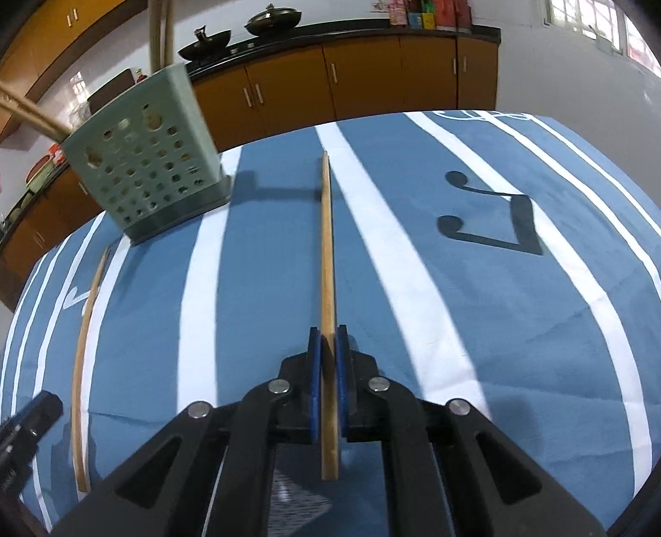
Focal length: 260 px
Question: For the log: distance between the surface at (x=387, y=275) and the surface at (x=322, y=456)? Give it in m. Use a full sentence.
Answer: Between the surface at (x=387, y=275) and the surface at (x=322, y=456), the distance is 0.105 meters.

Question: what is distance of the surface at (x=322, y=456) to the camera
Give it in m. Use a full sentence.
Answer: The photo places the surface at (x=322, y=456) at a depth of 0.091 meters.

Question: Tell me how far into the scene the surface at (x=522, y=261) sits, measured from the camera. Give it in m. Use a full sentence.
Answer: The surface at (x=522, y=261) has a depth from the camera of 0.141 meters.

